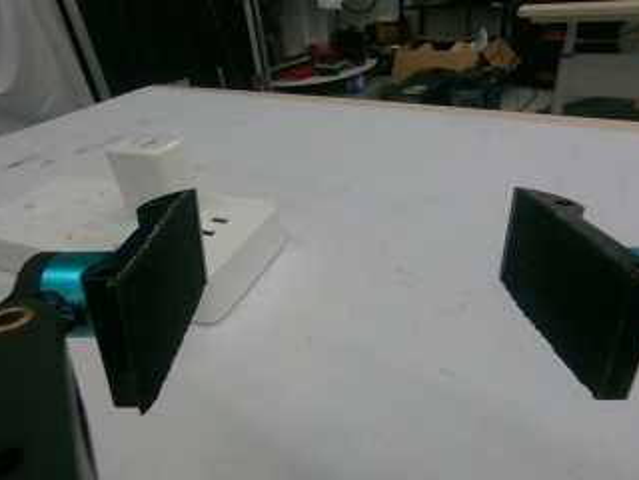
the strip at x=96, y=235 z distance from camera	10.7 in
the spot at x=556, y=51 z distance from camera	94.2 in
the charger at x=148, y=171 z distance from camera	9.8 in
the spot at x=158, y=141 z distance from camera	10.0 in
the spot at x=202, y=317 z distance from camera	9.1 in
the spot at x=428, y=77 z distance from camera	70.6 in
